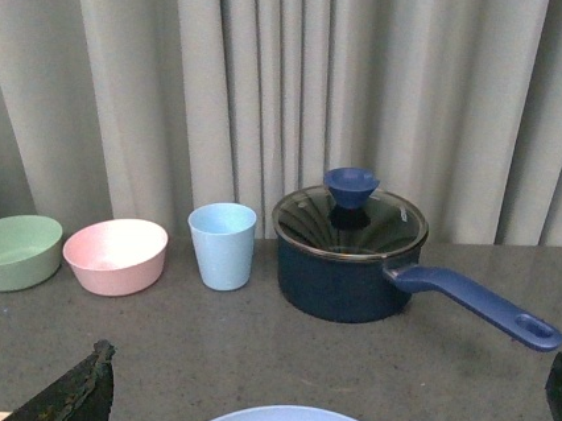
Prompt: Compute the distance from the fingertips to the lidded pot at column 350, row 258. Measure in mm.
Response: It's 419 mm.

